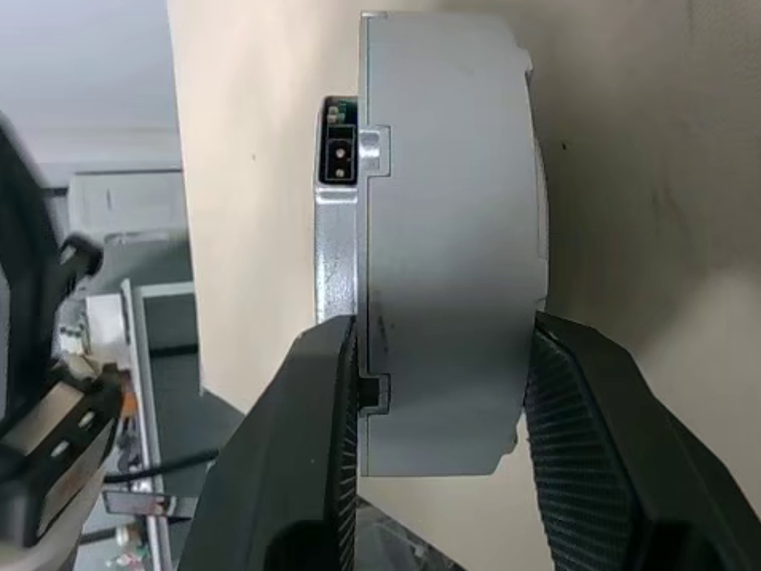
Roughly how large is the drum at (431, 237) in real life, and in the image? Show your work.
Physical size ≈ 7.7 cm
Opposite edges: (431, 15), (431, 476)
Size in the image = 476 - 15 = 461 px
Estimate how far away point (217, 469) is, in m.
0.07
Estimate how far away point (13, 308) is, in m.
0.11
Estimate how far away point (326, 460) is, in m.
0.06
